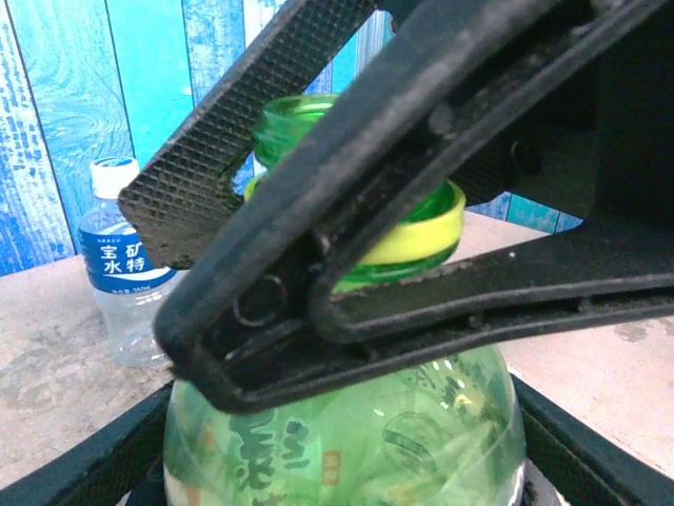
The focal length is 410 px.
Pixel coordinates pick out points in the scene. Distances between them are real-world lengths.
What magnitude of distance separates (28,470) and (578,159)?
321 millimetres

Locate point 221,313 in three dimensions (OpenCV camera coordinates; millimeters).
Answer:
(-10, 5, 36)

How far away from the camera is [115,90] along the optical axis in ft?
1.622

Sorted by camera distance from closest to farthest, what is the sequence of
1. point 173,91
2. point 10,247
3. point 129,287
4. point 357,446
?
1. point 357,446
2. point 129,287
3. point 10,247
4. point 173,91

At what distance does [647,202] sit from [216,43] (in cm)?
63.1

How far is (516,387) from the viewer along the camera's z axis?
8.3 centimetres

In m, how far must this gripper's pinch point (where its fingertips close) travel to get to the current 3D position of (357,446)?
0.037

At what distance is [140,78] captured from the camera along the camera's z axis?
0.512m

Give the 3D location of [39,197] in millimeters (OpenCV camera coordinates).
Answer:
(-343, -64, 466)

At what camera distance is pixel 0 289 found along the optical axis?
0.420 m

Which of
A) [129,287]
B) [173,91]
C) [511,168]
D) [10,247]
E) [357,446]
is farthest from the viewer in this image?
[173,91]

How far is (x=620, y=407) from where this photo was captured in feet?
1.008

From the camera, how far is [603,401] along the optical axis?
31.3 cm

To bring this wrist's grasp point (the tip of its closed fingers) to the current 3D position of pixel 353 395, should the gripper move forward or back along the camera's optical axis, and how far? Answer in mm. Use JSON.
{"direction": "back", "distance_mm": 35}

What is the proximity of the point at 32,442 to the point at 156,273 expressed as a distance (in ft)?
0.426

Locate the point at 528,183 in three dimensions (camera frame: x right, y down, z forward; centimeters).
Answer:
(4.4, -1.6, 9.5)

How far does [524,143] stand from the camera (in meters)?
0.091

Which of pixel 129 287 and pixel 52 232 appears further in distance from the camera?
pixel 52 232

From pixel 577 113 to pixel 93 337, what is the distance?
0.395m

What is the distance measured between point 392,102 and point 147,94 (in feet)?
1.915

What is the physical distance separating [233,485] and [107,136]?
54.7 centimetres

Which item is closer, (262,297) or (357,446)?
(262,297)

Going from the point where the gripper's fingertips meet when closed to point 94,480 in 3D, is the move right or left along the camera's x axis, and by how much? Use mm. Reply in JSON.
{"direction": "left", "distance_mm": 36}

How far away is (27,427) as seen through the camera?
271 millimetres

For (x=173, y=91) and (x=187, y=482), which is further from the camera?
(x=173, y=91)

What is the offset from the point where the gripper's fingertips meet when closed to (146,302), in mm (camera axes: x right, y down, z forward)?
(-143, 3, 209)

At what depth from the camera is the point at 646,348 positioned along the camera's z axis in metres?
0.373
